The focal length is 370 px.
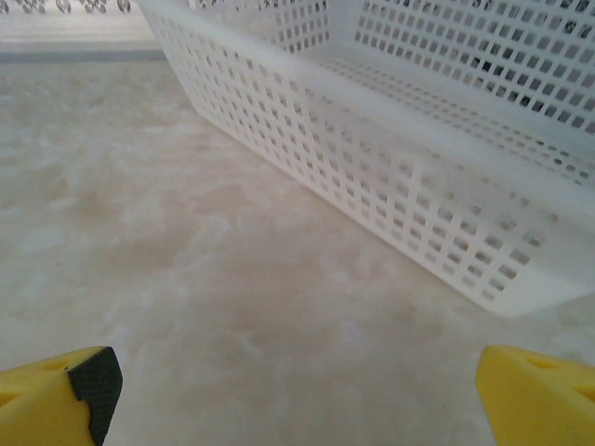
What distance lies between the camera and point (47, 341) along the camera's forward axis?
0.18 meters

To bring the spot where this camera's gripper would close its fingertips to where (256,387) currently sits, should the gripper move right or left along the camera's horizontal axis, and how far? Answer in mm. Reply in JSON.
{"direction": "left", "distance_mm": 19}

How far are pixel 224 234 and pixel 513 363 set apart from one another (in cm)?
17.3

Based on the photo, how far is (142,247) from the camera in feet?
0.71

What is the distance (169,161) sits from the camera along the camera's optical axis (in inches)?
10.65

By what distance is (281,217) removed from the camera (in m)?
0.23

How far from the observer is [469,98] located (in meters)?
0.31

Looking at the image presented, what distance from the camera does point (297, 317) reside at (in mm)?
188

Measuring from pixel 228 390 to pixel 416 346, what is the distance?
0.09m

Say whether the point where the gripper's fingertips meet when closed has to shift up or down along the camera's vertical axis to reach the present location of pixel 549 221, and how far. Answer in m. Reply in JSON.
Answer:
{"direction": "up", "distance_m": 0.037}

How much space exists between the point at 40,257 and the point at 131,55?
0.28 meters

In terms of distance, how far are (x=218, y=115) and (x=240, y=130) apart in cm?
2.6

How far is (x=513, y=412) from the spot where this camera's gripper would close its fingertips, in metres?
0.05

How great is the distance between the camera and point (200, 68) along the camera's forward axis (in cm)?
23.3

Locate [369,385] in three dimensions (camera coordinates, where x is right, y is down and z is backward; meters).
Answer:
(0.033, 0.072, -0.166)

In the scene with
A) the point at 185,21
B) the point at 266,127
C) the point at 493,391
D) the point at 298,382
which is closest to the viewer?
the point at 493,391

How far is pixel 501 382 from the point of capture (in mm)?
84

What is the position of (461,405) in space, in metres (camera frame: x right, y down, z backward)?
(0.073, 0.079, -0.161)

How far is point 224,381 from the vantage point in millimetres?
166

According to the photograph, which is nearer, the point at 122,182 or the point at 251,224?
the point at 251,224

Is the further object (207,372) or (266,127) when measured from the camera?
(266,127)

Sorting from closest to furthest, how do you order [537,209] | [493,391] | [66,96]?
[493,391]
[537,209]
[66,96]

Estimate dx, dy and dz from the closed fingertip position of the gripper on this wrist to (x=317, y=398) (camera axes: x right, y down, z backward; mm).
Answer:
(8, 41, -68)

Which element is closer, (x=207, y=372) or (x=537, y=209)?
(x=537, y=209)

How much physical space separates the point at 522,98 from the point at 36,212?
36.3cm

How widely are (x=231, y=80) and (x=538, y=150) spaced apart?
234 mm

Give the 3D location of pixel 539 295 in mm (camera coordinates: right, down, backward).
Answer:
(104, 30, -156)
